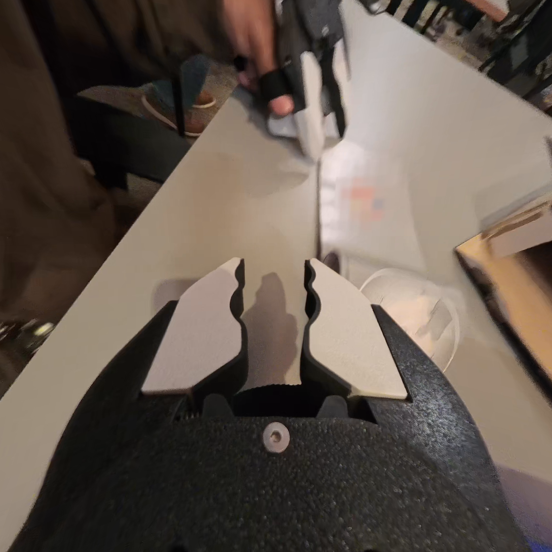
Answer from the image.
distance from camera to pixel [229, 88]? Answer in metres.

1.460 metres

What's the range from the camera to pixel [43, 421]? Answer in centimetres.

14.0 centimetres

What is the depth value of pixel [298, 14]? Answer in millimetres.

191 millimetres

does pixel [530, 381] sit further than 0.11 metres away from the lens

yep

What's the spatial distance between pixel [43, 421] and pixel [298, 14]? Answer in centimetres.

34.6 centimetres

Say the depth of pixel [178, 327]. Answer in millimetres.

81 millimetres

